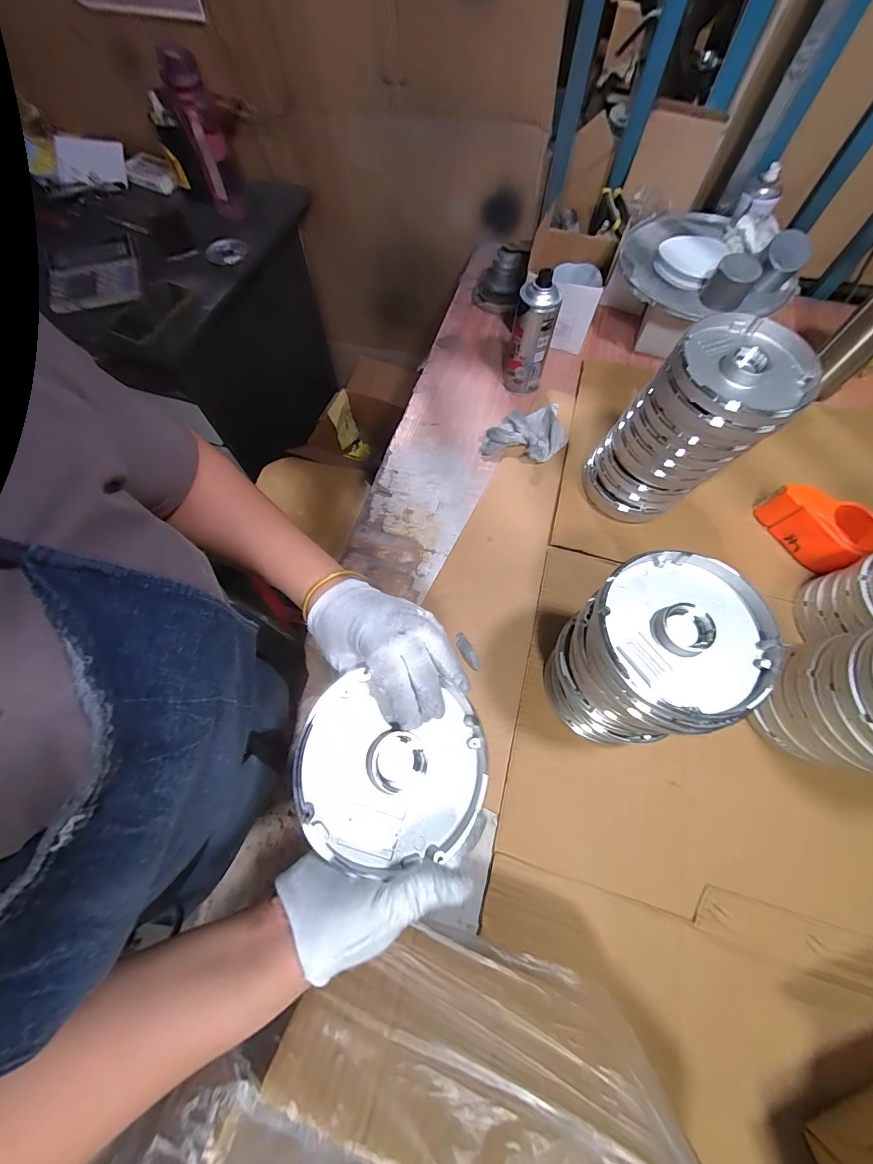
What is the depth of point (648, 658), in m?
0.338
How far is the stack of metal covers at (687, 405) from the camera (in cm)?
50.8
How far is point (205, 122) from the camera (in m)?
0.721
